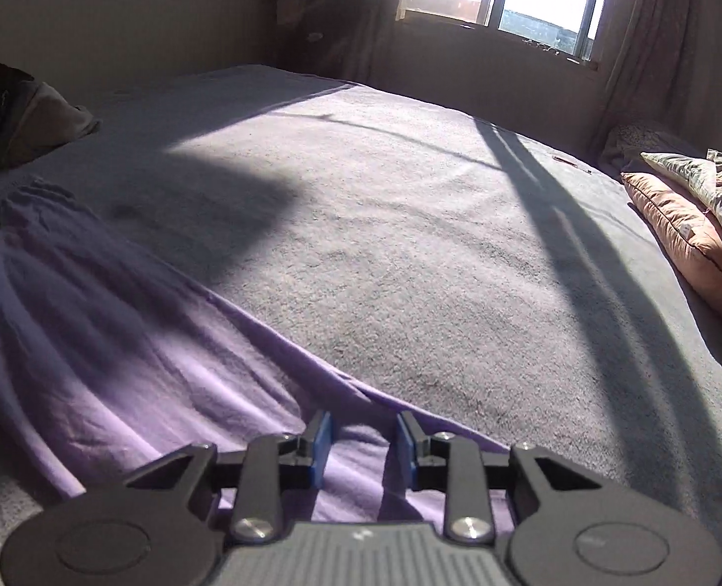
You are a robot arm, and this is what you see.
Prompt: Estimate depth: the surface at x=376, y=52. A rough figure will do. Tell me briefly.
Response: 202 centimetres from the camera.

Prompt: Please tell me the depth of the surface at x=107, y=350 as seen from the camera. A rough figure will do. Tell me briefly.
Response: Depth: 16 centimetres.

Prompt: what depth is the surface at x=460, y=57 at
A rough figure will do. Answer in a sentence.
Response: I'd say 190 centimetres.

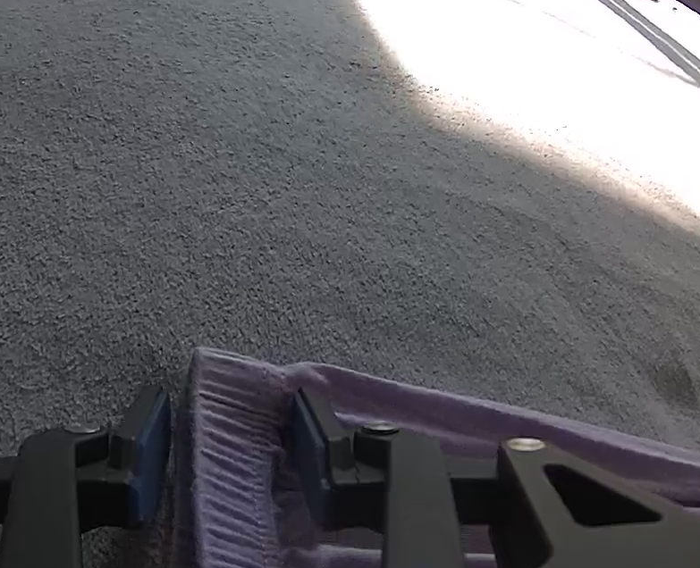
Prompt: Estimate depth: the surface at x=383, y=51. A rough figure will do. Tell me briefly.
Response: 39 centimetres from the camera.

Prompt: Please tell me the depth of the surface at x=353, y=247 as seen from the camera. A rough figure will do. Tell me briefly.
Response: Depth: 24 centimetres.

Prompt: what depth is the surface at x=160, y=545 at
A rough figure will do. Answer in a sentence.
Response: I'd say 13 centimetres.

